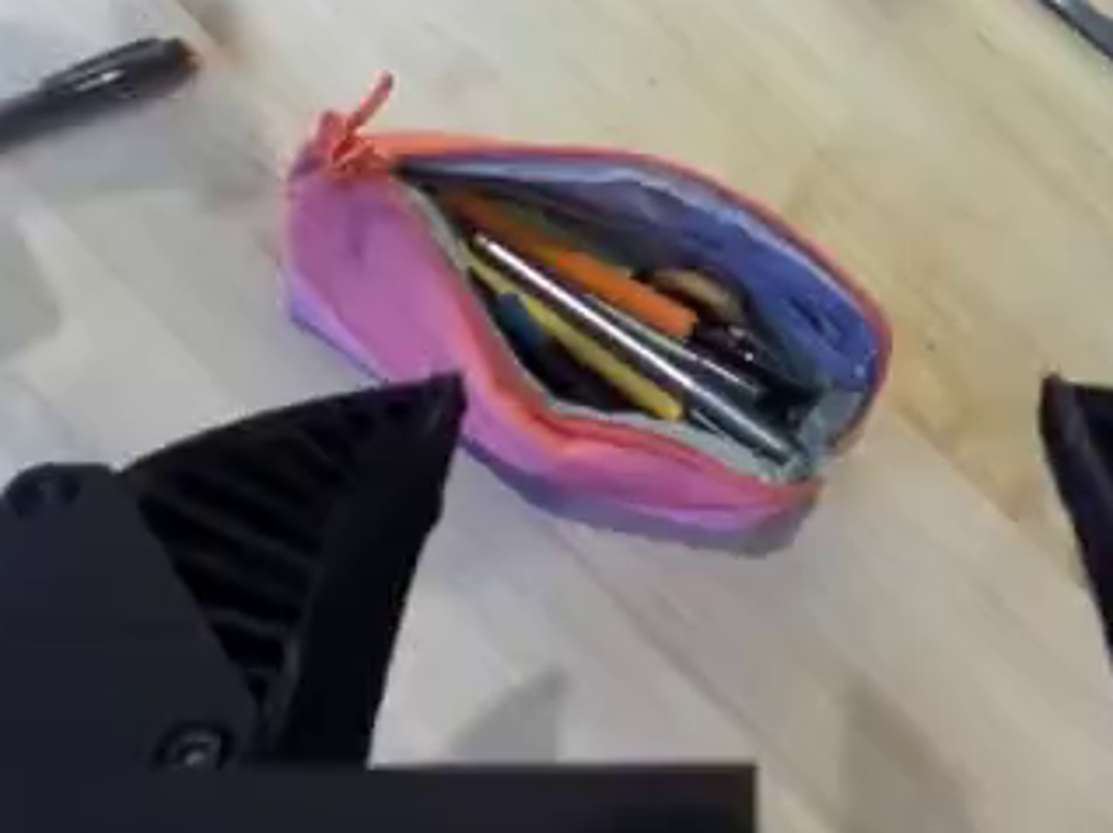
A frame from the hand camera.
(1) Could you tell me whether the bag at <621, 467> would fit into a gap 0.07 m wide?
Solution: no
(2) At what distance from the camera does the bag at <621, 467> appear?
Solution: About 42.5 cm.
